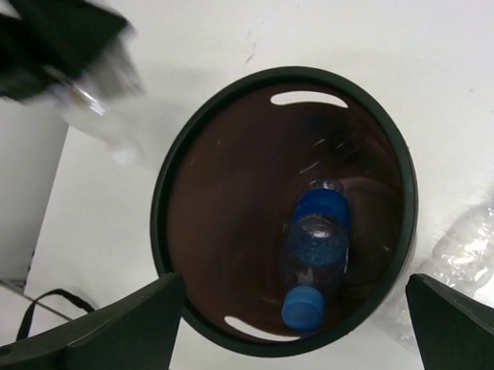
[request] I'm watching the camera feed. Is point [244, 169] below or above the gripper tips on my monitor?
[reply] Above.
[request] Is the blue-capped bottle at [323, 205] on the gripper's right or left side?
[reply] Right.
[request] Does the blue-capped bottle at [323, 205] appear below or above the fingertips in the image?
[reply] Above.
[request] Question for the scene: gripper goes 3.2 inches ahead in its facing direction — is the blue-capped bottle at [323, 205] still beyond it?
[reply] yes
